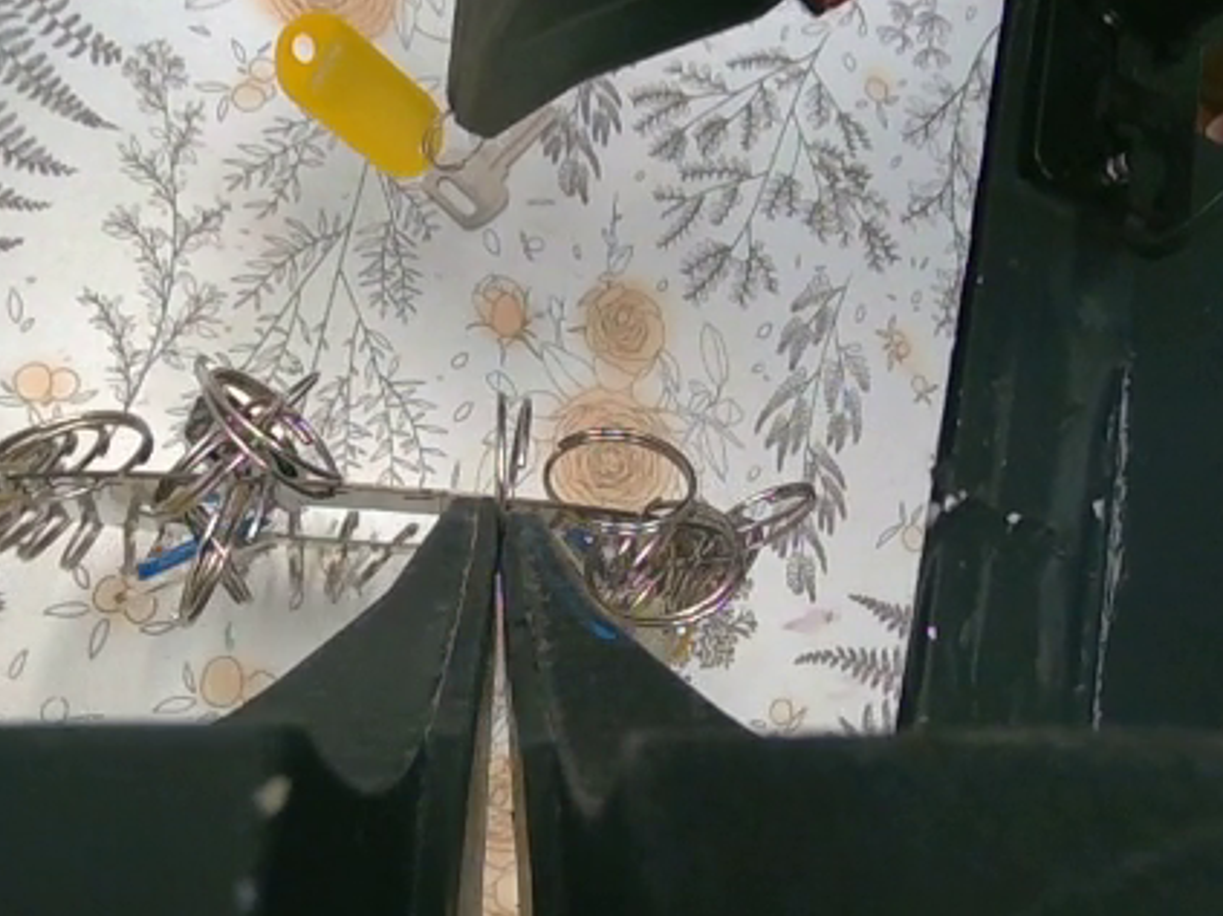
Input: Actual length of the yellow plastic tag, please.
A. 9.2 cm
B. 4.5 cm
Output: B
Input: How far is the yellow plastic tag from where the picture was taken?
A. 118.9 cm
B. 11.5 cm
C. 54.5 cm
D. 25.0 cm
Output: D
